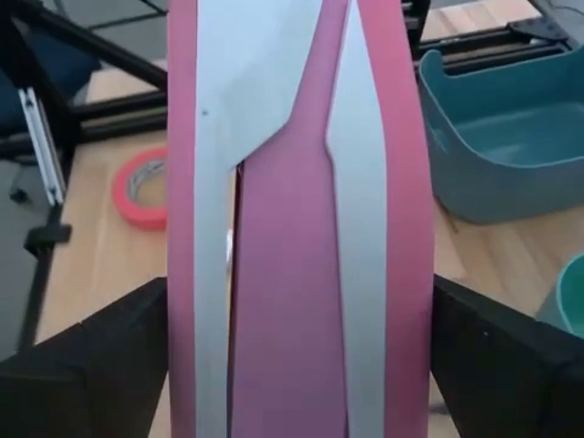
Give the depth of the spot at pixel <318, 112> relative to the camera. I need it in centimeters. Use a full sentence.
In this image, the depth of the spot at pixel <318, 112> is roughly 7.9 centimeters.

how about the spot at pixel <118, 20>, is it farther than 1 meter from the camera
Yes

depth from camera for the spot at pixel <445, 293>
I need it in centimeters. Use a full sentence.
The spot at pixel <445, 293> has a depth from the camera of 9.2 centimeters.

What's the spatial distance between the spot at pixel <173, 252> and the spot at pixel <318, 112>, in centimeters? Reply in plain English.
Straight-line distance, the spot at pixel <173, 252> to the spot at pixel <318, 112>: 4.1 centimeters.

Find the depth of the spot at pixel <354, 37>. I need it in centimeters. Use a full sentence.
The estimated depth of the spot at pixel <354, 37> from the camera is 7.8 centimeters.

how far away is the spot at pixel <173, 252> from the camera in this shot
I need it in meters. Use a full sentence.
The camera is separated from the spot at pixel <173, 252> by 0.082 meters.

